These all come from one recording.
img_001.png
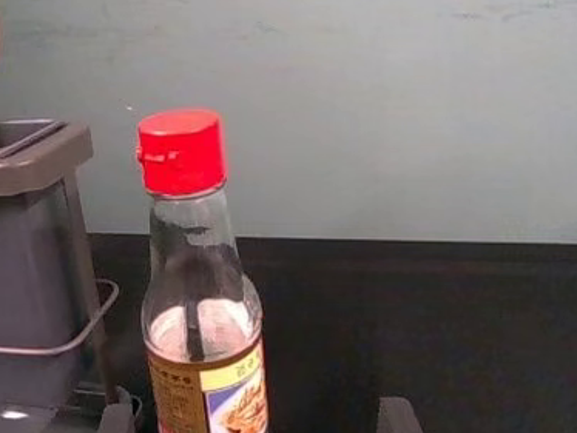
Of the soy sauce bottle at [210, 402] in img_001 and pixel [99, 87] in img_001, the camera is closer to the soy sauce bottle at [210, 402] in img_001.
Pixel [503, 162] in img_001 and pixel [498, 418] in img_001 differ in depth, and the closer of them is pixel [498, 418] in img_001.
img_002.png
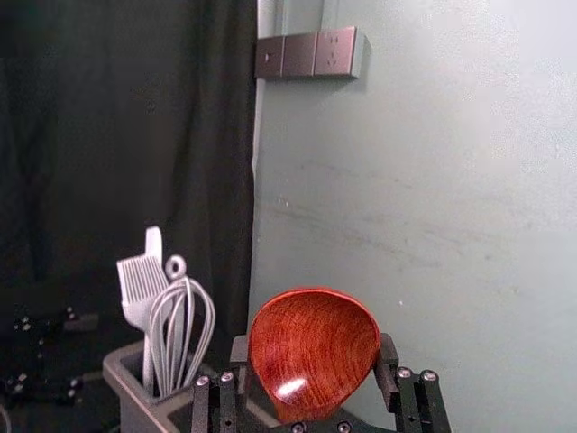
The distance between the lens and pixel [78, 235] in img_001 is 25.4cm.
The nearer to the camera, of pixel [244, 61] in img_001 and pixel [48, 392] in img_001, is pixel [48, 392] in img_001.
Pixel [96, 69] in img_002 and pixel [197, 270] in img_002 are 52.2cm apart.
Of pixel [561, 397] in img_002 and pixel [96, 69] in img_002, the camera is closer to pixel [561, 397] in img_002.
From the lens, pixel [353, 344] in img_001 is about 38.3cm away.
